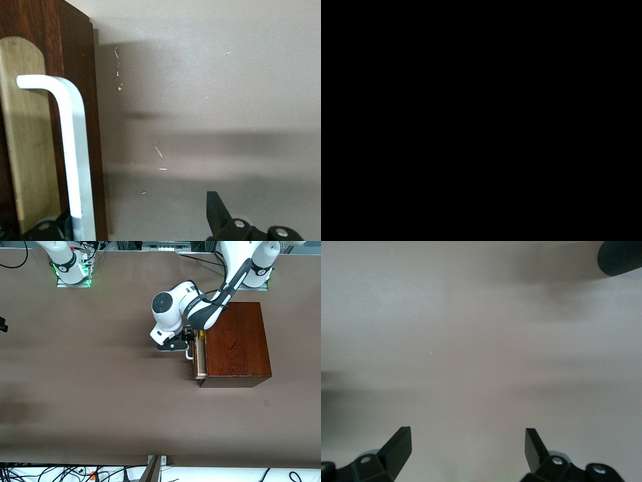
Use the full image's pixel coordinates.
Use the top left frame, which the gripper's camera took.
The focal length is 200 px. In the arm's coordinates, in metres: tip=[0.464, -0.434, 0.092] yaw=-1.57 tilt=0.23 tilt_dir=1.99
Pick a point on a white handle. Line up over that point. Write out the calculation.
White handle: at (70, 150)
Going straight down, the gripper lands at: (169, 156)
Error right in the picture ≈ -0.033 m
Error up in the picture ≈ 0.055 m
Picture right, in the arm's axes = (cos(yaw), sin(yaw)) = (cos(-1.57), sin(-1.57)) = (0.001, -1.000)
Picture up, in the arm's axes = (-sin(yaw), cos(yaw)) = (1.000, 0.001)
Move = error right × picture right + error up × picture up = -0.033 × (0.001, -1.000) + 0.055 × (1.000, 0.001) = (0.055, 0.033) m
Target = tip + move = (0.464, -0.434) + (0.055, 0.033) = (0.519, -0.401) m
Length of the move = √(0.055² + 0.033²) = 0.064 m
Lined up before the move (within 0.02 m)? 0.064 ≥ 0.02, so no
